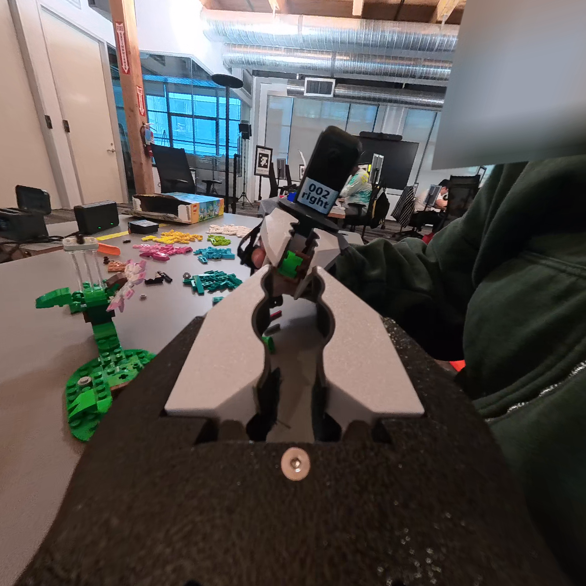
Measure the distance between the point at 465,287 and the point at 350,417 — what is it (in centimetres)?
30.1

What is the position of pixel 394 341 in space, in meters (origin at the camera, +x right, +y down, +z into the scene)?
(0.035, 0.017, 0.084)

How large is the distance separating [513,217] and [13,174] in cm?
489.4

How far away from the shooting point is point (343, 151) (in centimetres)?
24.0

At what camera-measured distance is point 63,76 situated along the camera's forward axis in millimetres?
3398

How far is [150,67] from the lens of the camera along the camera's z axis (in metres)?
4.51

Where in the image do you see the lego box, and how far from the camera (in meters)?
(180, 207), 0.725 meters

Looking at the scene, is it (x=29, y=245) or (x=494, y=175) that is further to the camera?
(x=29, y=245)

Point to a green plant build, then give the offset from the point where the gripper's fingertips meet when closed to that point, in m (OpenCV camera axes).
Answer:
[101, 320], offset (-0.184, 0.041, 0.084)

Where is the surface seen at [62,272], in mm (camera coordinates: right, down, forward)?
(-337, -30, 359)

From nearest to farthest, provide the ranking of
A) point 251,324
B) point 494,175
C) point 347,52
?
point 251,324 → point 494,175 → point 347,52

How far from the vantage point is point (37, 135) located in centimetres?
327.0

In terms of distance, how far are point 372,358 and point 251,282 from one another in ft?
0.21

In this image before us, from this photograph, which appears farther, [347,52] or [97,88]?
[347,52]

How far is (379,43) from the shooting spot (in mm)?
3735

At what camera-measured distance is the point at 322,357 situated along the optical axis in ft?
0.26

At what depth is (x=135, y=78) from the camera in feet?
9.63

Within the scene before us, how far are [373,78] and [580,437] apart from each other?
6.12 meters

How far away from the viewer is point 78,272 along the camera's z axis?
0.24 meters
